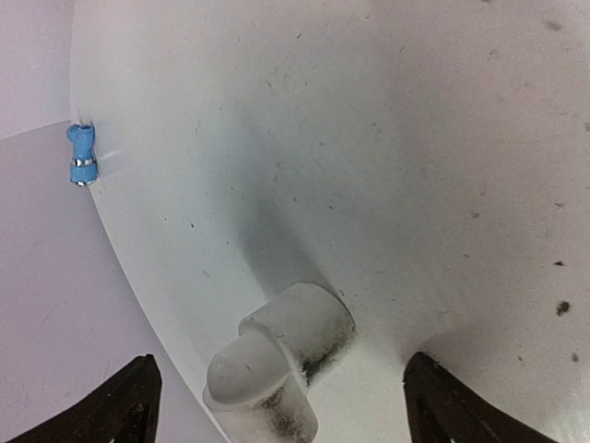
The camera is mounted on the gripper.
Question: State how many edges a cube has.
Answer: A cube has twelve edges.

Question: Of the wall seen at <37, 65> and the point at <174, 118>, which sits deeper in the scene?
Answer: the wall seen at <37, 65>

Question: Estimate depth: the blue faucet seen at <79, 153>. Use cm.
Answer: approx. 33.3 centimeters

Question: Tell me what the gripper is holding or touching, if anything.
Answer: Nothing that can be clearly seen

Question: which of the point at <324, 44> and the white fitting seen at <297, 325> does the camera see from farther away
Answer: the white fitting seen at <297, 325>

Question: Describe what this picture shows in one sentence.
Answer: A close view of a pale, speckled surface shows a dirty white elbow-shaped piece between two dark gripper tips, with a small blue fitting with a silvery band farther off at the upper left.

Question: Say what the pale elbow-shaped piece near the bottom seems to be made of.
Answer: It seems to be made of plastic.

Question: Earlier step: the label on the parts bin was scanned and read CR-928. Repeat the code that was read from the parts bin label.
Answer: The parts bin label read CR-928.

